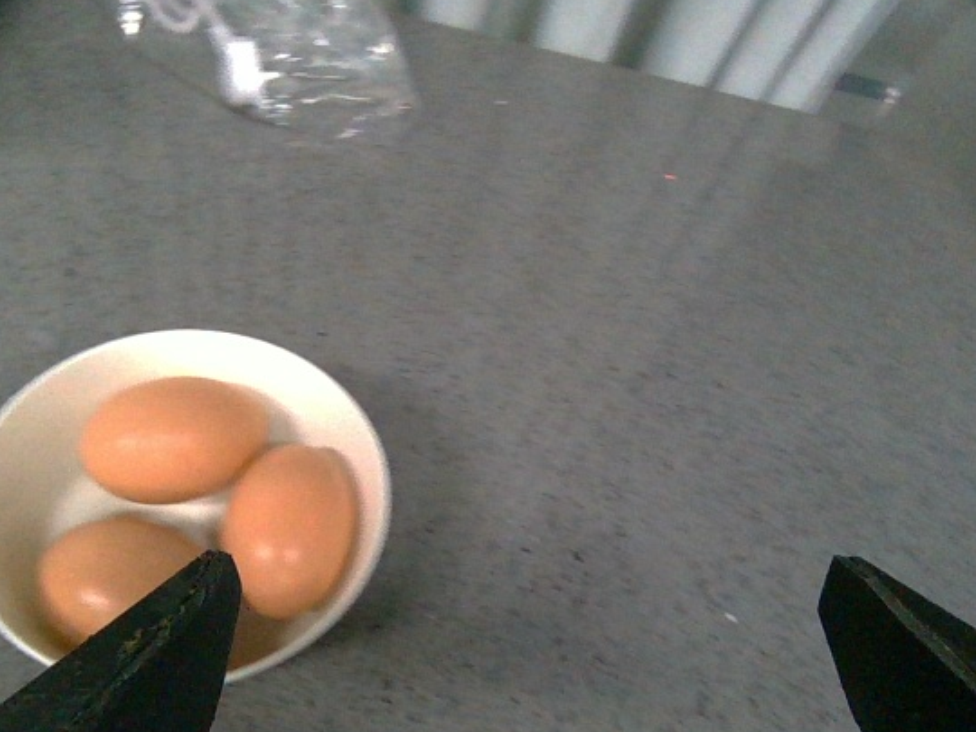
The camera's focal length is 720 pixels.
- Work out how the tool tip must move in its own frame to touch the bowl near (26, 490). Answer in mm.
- left 138 mm, down 58 mm and forward 98 mm
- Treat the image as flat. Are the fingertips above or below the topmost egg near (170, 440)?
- below
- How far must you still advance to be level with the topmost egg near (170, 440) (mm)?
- 114 mm
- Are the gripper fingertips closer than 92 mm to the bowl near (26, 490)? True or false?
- false
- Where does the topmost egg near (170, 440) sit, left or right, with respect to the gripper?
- left
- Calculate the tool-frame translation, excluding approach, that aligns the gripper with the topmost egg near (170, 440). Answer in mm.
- left 98 mm and down 50 mm
